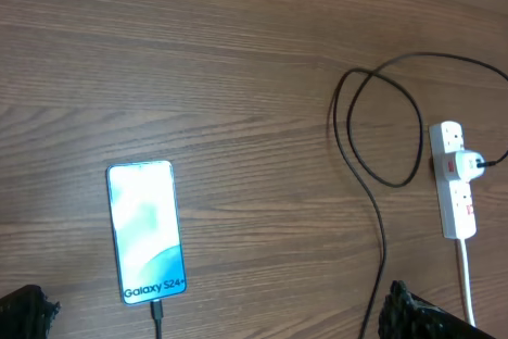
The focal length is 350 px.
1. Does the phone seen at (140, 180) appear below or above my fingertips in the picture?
Above
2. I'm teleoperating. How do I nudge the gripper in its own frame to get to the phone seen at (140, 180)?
Left: 9.2 centimetres, down: 10.7 centimetres and forward: 29.6 centimetres
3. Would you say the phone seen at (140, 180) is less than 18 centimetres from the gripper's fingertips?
No
